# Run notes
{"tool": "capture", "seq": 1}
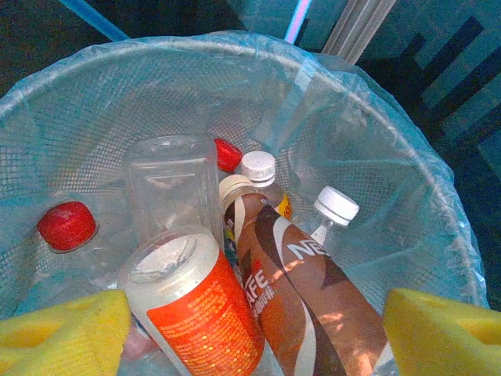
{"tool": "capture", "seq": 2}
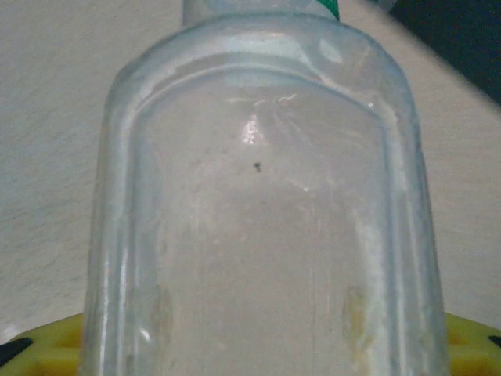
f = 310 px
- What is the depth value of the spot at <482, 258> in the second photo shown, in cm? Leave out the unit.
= 33.1
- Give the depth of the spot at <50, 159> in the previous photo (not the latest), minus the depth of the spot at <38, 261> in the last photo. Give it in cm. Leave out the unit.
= -10.6
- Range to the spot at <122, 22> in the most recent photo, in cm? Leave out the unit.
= 39.1
